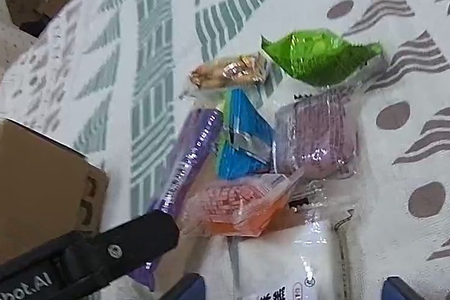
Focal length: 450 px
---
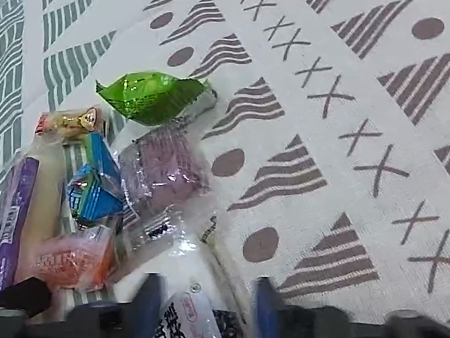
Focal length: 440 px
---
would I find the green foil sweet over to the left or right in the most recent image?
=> left
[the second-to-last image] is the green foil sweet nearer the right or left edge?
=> right
